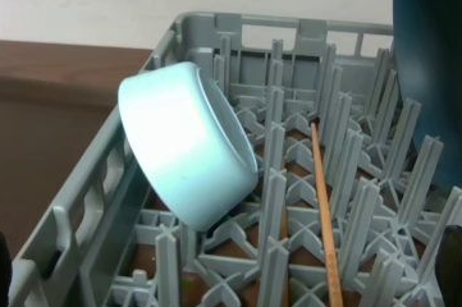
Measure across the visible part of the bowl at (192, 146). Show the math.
Actual size ≈ 10.2 cm
Edge pixels: (149, 71), (227, 211)
Size in the image = √((227 - 149)² + (211 - 71)²) = 160 px
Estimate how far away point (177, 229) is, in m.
0.274
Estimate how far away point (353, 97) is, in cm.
47.8
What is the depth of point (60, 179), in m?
0.361
